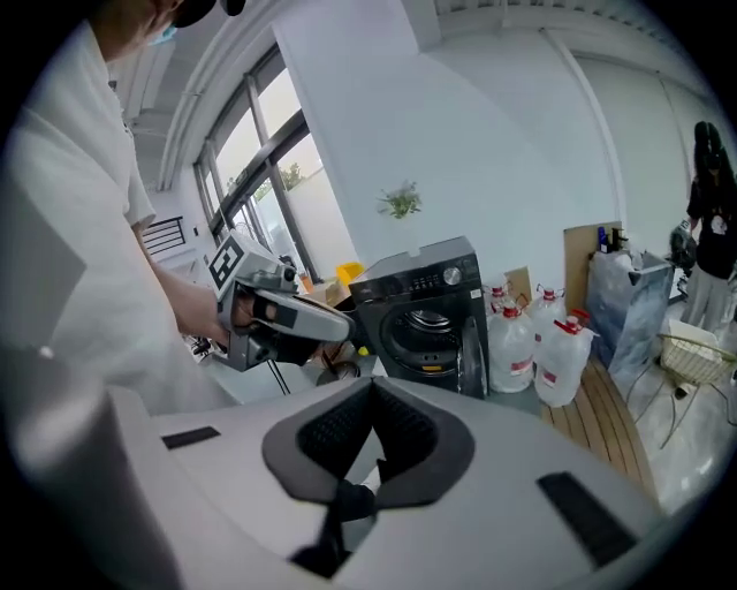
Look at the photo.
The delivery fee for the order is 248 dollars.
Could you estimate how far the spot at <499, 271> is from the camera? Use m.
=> 1.158m
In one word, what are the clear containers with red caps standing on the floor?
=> Jugs
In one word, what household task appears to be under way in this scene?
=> Laundry
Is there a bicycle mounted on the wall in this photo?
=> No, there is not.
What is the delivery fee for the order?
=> The delivery fee is 248 dollars.
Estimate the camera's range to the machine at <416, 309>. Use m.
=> 0.737m
